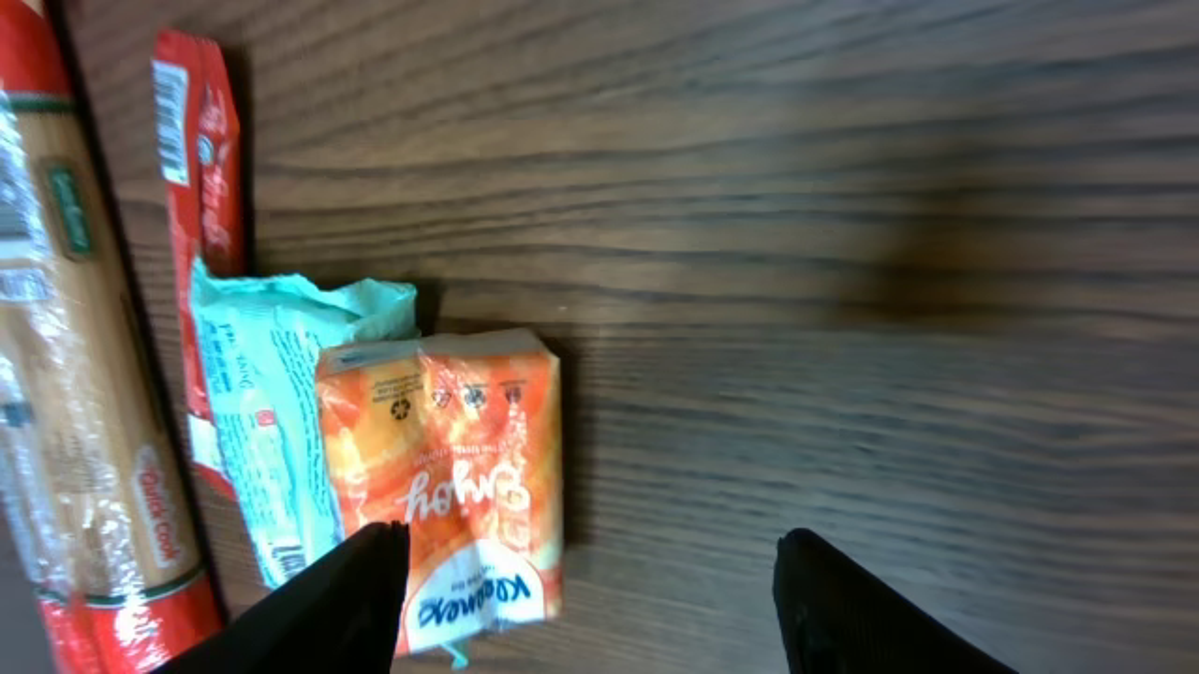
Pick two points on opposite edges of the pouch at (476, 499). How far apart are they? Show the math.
True size ≈ 5.0 cm
Opposite edges: (337, 511), (561, 492)
Apparent size = sqrt((561 - 337)^2 + (511 - 492)^2) = 225 px
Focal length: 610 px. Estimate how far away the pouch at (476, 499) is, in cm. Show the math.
Distance = focal length * true size / apparent size = 610 * 5.0 / 225 = 13.6 cm
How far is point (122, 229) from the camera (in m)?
0.214
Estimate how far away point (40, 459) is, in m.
0.219
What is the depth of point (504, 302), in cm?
15.9
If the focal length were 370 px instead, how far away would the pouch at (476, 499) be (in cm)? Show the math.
Distance = focal length * true size / apparent size = 370 * 5.0 / 225 = 8.2 cm
